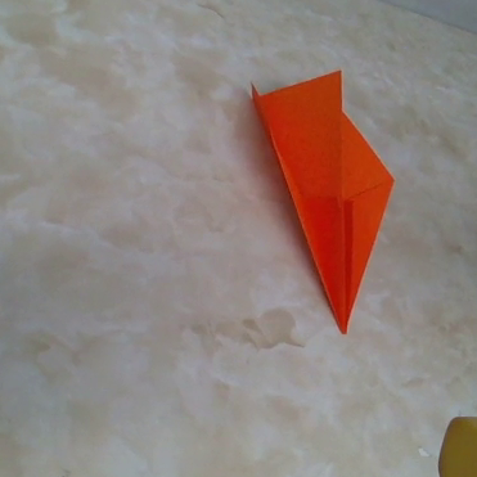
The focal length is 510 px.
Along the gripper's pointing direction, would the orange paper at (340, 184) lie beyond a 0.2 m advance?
yes
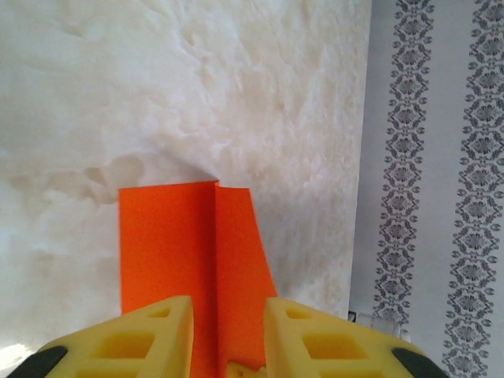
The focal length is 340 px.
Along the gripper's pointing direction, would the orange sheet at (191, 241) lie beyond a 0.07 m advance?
yes
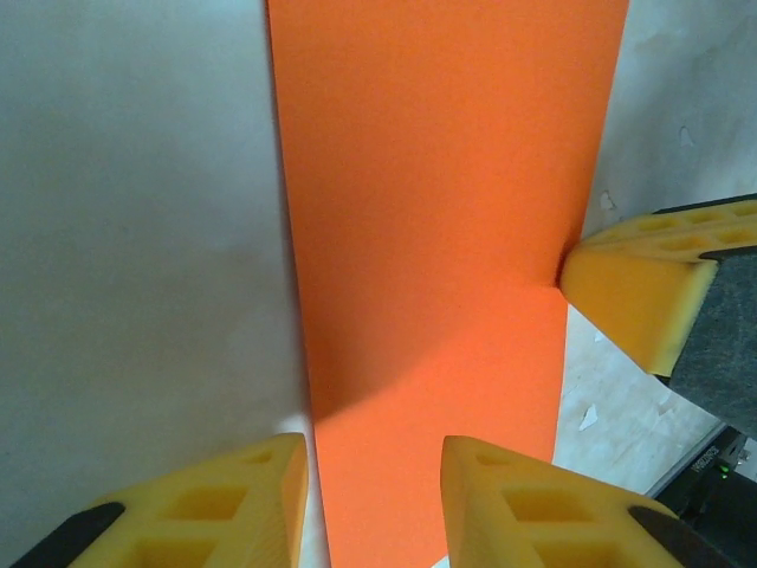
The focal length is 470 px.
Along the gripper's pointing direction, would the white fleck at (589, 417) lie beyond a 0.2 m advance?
no
